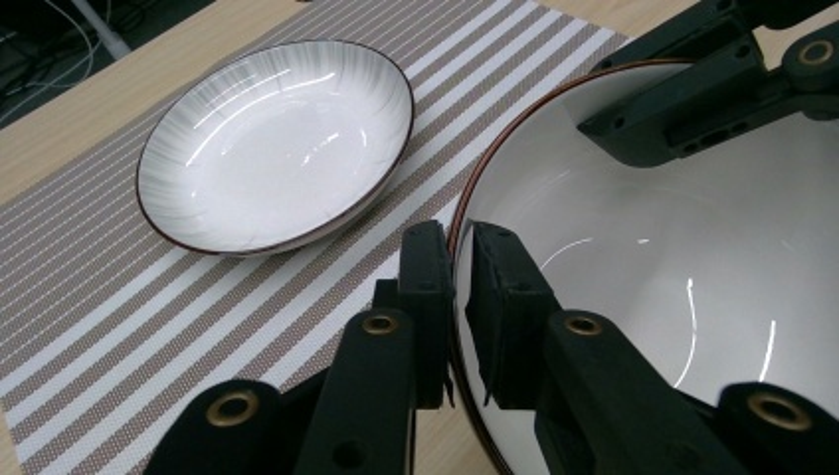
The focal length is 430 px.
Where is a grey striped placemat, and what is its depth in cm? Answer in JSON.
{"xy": [141, 321], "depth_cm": 24.8}
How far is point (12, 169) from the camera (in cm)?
34.7
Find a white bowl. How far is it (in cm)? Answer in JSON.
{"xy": [276, 145], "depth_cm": 29.8}
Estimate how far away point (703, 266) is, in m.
0.140
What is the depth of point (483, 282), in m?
0.084
